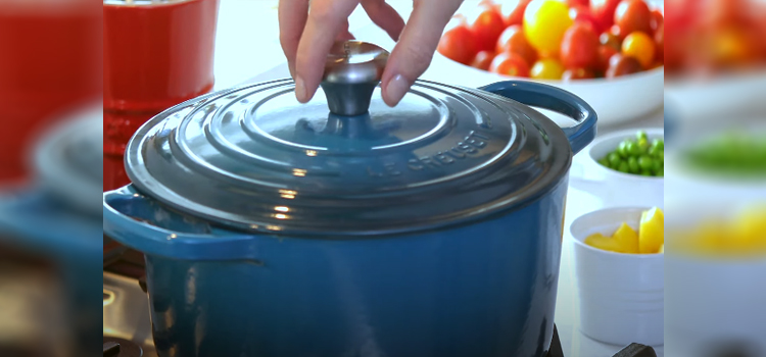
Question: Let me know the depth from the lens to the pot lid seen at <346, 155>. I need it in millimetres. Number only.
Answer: 620

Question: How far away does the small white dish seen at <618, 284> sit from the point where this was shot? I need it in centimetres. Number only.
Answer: 76.8

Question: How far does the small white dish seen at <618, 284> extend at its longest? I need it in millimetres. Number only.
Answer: 89

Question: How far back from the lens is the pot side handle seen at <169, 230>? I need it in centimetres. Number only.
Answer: 61.1

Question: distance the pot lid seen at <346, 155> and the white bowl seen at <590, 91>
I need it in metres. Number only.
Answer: 0.486

